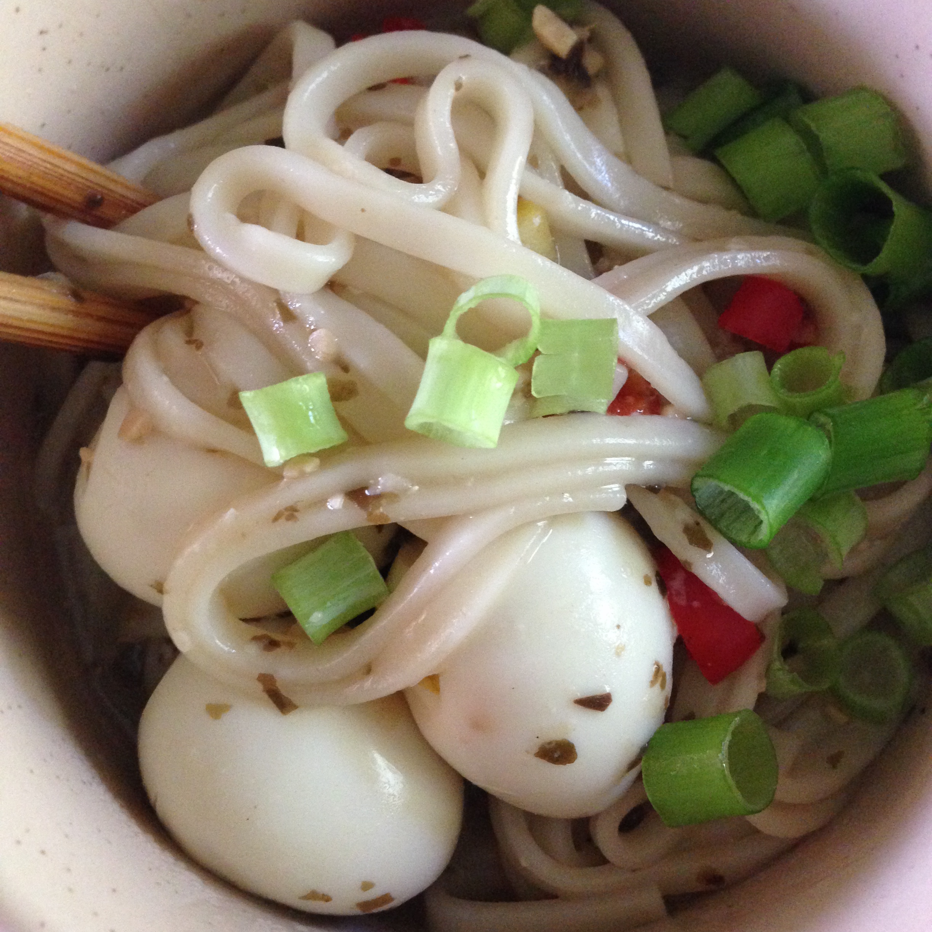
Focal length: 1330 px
1. How far away from the viewer does the chopped red pepper at column 706, row 621 sit, in m? Roughly is fine.
0.13 m
2. For the log: distance between point column 910, row 28 and the chopped red pepper at column 706, row 621, in m? Roughly is fine.
0.06 m
3. what depth is the white egg at column 298, row 794 at
[m] Roughly is fine.
0.12 m
4. Find the depth of point column 715, row 508. [m] Roughly is fine.
0.12 m
5. Please report the distance between the lens and point column 839, row 592. [m] Roughly is fine.
0.13 m
6. how far is the white egg at column 298, row 794 from point column 839, row 592 in real life
[m] Roughly is fine.
0.06 m
7. Looking at this photo, what's the depth of point column 910, row 28, in m? Roughly is fine.
0.12 m
8. Where along the depth axis is point column 862, row 235, counting from the camera, in m? Roughly is fine.
0.13 m
